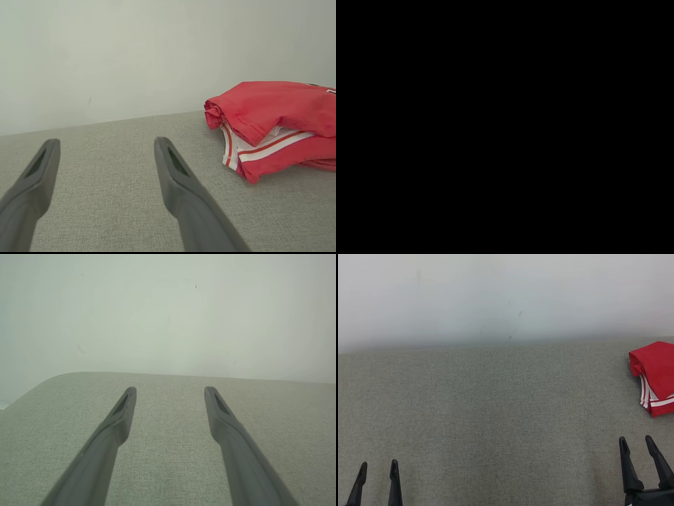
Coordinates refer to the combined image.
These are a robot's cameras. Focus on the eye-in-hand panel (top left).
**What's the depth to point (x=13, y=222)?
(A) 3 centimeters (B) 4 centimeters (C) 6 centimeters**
(C)

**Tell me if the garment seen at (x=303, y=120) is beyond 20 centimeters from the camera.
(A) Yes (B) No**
(A)

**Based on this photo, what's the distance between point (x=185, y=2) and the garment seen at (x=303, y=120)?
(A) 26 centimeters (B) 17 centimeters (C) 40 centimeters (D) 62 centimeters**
(C)

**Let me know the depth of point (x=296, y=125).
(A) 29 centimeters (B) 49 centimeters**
(A)

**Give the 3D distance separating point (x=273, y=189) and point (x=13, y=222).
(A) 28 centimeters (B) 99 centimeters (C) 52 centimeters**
(A)

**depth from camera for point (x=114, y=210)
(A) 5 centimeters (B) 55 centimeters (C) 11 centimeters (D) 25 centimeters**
(D)

